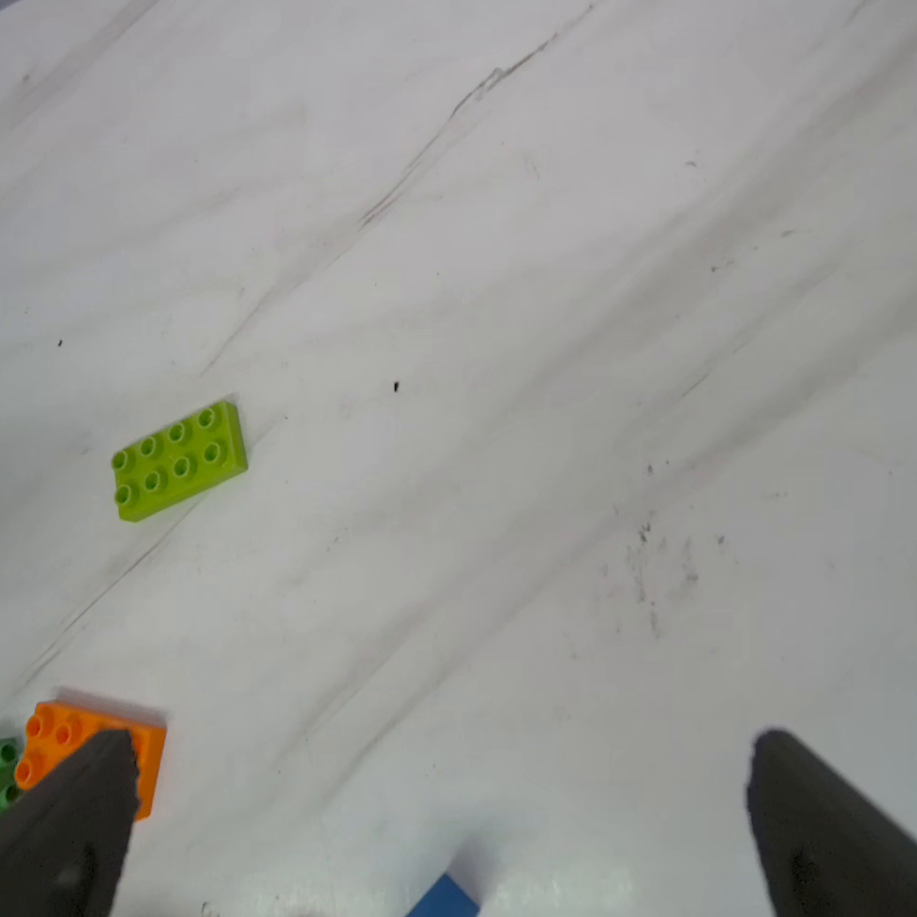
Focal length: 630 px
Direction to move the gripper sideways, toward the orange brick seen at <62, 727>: left.
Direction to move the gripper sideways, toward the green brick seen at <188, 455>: left.
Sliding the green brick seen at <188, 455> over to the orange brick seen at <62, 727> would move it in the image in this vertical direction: down.
